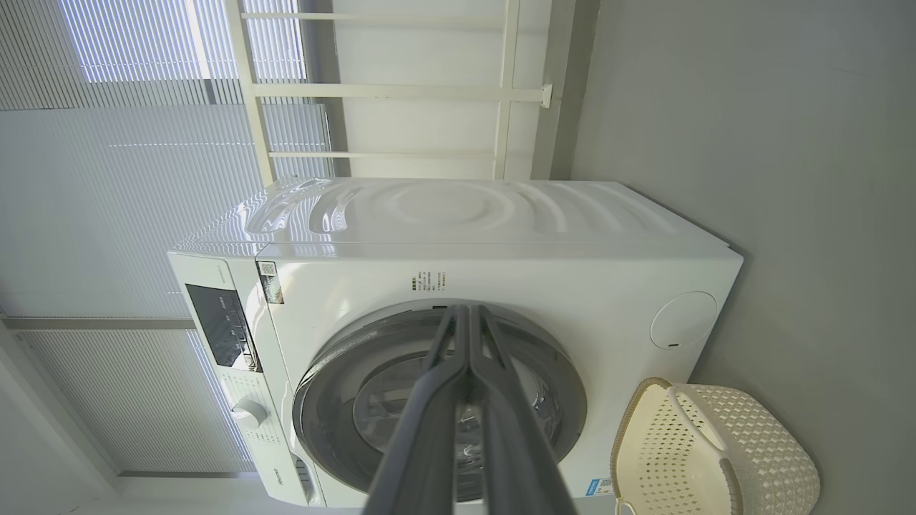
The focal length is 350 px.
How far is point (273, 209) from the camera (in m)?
0.576
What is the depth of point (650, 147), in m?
0.741
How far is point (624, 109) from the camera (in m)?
0.842
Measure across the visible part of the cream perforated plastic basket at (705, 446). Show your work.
Physical size ≈ 26.3 cm
Edges: (614, 446), (800, 446)
Size in pixels = 800 - 614 = 186 px
